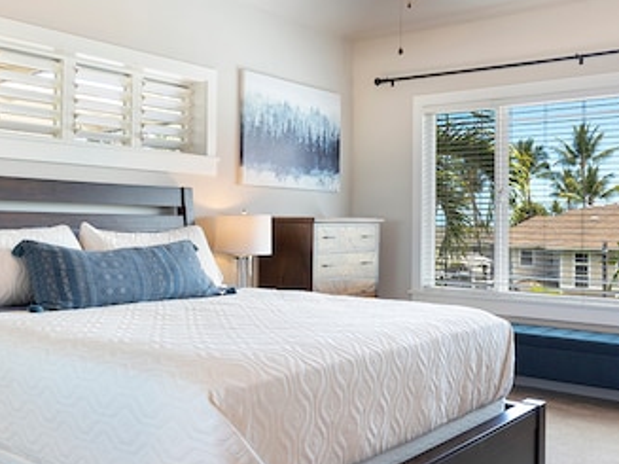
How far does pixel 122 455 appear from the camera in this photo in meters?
1.72

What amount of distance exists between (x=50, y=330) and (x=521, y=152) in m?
4.03

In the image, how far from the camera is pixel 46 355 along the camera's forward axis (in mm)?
1977

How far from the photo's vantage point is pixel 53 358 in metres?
1.95

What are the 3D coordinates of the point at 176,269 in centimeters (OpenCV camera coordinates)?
(-64, 18, 336)

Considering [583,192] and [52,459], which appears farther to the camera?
[583,192]

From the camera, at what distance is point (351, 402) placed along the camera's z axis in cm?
203

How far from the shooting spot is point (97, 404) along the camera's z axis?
5.87 ft

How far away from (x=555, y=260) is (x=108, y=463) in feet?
13.4

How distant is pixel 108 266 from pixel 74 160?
3.38ft

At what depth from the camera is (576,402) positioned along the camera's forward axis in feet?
15.6

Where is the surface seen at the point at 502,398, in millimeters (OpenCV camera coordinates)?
(792, 688, 2986)

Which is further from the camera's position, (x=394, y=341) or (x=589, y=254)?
(x=589, y=254)

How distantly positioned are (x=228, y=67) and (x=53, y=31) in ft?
4.58

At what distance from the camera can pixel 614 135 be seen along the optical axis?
16.2ft

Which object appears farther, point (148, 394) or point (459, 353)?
point (459, 353)

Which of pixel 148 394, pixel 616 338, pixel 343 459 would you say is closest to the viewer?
pixel 148 394

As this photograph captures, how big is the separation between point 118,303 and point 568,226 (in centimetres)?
338

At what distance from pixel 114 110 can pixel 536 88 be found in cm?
298

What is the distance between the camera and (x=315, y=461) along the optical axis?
1887 mm

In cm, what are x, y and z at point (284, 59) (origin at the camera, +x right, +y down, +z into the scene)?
(-19, -131, 531)

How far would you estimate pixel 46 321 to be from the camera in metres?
2.39

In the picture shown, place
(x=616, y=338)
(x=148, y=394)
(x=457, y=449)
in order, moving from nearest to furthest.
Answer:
(x=148, y=394)
(x=457, y=449)
(x=616, y=338)
